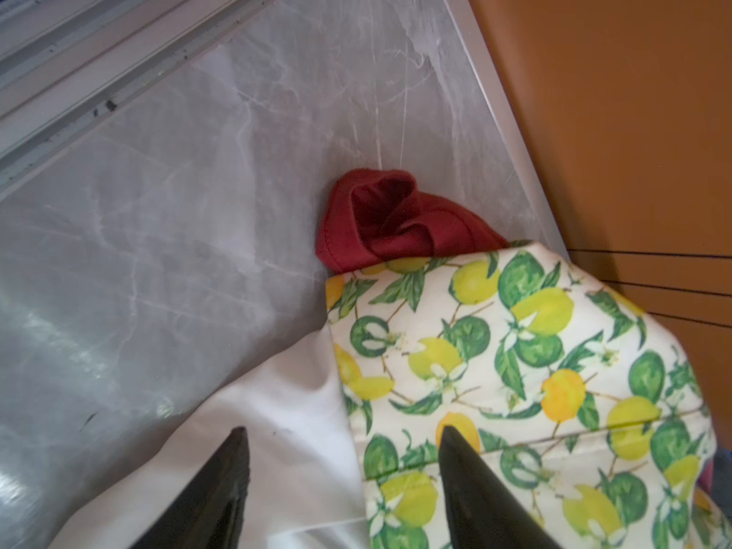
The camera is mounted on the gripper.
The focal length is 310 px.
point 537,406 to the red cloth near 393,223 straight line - 10.7 centimetres
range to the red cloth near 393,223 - 16.1 centimetres
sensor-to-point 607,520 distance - 14.3 centimetres
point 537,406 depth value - 15.1 centimetres
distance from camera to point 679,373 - 15.5 centimetres
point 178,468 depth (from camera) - 12.7 centimetres
